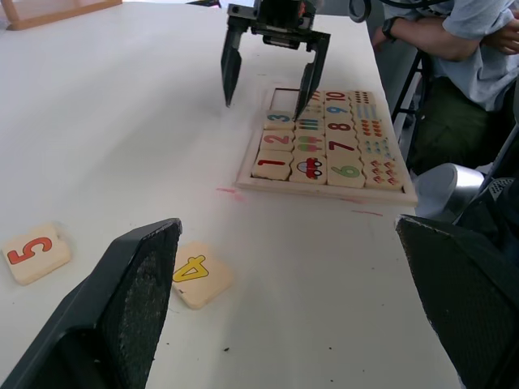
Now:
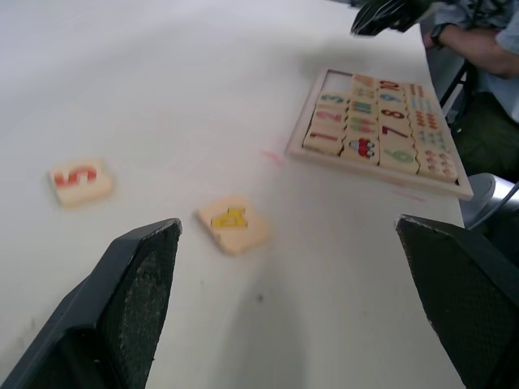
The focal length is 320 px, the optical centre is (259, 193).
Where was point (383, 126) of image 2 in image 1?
[330, 142]
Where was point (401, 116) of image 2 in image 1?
[348, 128]
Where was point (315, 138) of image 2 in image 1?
[262, 166]
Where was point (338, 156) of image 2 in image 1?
[286, 181]
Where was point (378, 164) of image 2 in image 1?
[326, 183]
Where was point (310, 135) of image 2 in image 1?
[259, 163]
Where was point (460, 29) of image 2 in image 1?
[408, 21]
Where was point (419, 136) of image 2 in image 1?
[365, 147]
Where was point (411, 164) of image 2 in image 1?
[358, 178]
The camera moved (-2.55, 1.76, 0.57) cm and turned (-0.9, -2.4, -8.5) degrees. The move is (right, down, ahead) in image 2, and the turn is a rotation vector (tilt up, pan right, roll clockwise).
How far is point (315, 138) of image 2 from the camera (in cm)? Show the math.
Match in image 1: (262, 166)
Lens distortion: small
With the camera's turn undone = (262, 166) rotated by (0.9, 2.4, 8.5) degrees = (280, 163)
Shift in x = 280 − 315 = -35 px
Pixels from centre = 280 − 259 = 21 px
Depth = (focal length × move right − pixels from centre × move ahead) ÷ shift = (320 × (-2.55) − 21 × 0.57) ÷ (-35) = (-816 − 11.97) ÷ (-35) = -827.97 ÷ (-35) = 23.7 cm
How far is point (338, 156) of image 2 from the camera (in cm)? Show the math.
Match in image 1: (286, 181)
Lens distortion: small
With the camera's turn undone = (286, 181) rotated by (0.9, 2.4, 8.5) degrees = (301, 181)
Shift in x = 301 − 338 = -37 px
Pixels from centre = 301 − 259 = 42 px
Depth = (focal length × move right − pixels from centre × move ahead) ÷ shift = (320 × (-2.55) − 42 × 0.57) ÷ (-37) = (-816 − 23.94) ÷ (-37) = -839.94 ÷ (-37) = 22.7 cm
